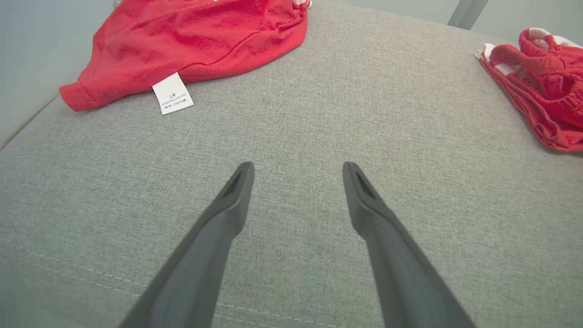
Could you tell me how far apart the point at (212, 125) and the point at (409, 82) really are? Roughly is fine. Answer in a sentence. The actual distance between the point at (212, 125) and the point at (409, 82) is close to 20 centimetres.
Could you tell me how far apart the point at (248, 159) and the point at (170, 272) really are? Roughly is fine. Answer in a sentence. The actual distance between the point at (248, 159) and the point at (170, 272) is close to 11 centimetres.
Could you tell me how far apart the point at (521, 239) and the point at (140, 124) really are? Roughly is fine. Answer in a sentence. The actual distance between the point at (521, 239) and the point at (140, 124) is close to 30 centimetres.
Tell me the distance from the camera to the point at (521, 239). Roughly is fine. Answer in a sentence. The point at (521, 239) lies at roughly 15 centimetres from the camera.
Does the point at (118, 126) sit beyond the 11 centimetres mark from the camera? yes
